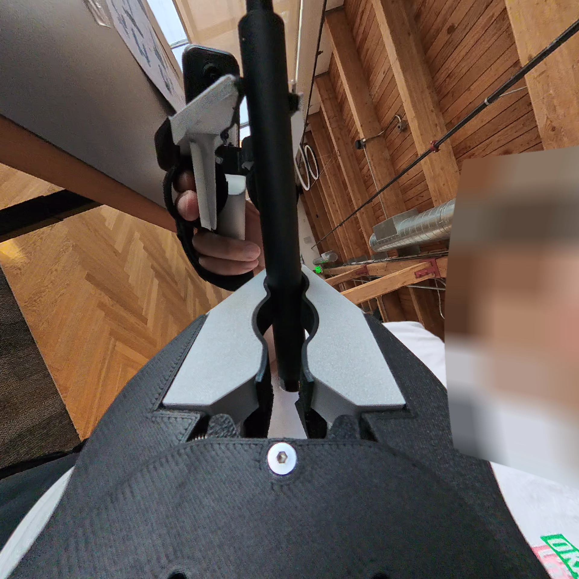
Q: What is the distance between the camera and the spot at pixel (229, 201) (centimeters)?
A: 18
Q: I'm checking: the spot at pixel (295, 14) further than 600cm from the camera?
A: No.
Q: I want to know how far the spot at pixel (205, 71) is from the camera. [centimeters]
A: 19
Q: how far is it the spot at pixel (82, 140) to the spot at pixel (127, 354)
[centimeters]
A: 186
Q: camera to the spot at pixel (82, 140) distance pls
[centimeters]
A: 16
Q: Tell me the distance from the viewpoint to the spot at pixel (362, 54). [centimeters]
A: 369
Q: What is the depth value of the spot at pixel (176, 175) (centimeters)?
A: 15
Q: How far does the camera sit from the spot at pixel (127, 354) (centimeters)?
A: 166
